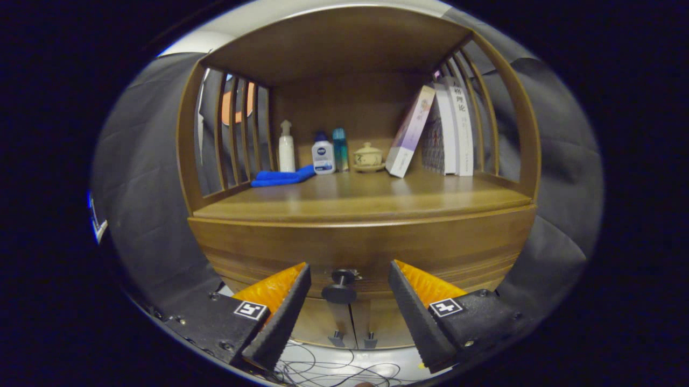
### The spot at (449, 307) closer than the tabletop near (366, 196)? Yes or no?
yes

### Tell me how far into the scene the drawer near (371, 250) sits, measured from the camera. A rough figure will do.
~17 cm

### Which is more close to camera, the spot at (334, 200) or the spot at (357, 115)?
the spot at (334, 200)

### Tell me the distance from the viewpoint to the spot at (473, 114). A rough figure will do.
~24 cm

